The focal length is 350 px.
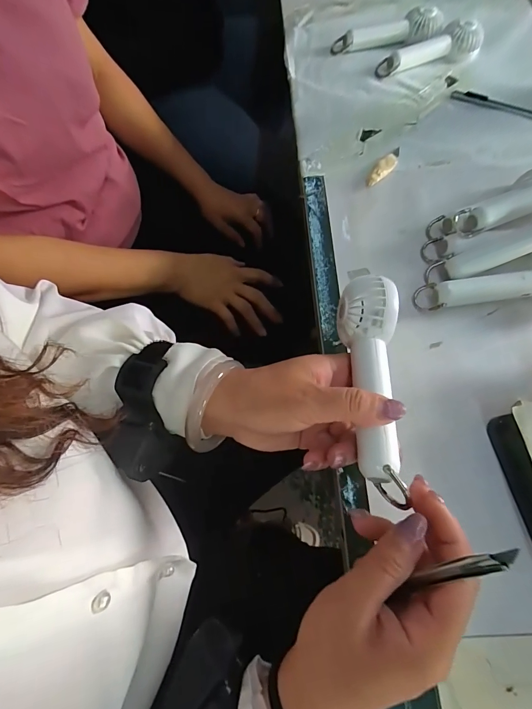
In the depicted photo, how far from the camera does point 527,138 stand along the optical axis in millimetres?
444

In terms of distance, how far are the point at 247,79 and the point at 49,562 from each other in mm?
994

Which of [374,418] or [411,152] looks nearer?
[374,418]

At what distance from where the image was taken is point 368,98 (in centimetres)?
47.7

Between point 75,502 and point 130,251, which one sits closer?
point 75,502

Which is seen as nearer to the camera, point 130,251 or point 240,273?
point 130,251

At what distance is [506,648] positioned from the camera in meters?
0.24

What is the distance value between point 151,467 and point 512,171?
1.667ft

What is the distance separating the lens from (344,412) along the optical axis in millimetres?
215

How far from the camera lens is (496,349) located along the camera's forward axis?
333 millimetres

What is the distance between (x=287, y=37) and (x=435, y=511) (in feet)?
2.17

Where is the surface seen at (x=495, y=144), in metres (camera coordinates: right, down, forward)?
(0.287, -0.263, 0.442)

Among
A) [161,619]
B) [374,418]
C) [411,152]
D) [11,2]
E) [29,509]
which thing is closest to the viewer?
[29,509]

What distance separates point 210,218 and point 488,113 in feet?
1.42

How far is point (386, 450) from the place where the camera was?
0.694ft

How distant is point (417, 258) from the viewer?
1.228ft

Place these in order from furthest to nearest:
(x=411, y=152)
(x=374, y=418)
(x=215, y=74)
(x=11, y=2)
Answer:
(x=215, y=74)
(x=411, y=152)
(x=11, y=2)
(x=374, y=418)

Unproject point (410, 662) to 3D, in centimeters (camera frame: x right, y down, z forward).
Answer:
(6.8, 14.6, 16.7)

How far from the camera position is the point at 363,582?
7.25 inches

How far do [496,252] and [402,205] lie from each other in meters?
0.12

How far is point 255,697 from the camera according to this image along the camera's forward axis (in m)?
0.20

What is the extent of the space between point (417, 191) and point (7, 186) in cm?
43.0

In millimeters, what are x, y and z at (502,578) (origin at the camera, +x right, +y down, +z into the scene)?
(176, 166, 262)
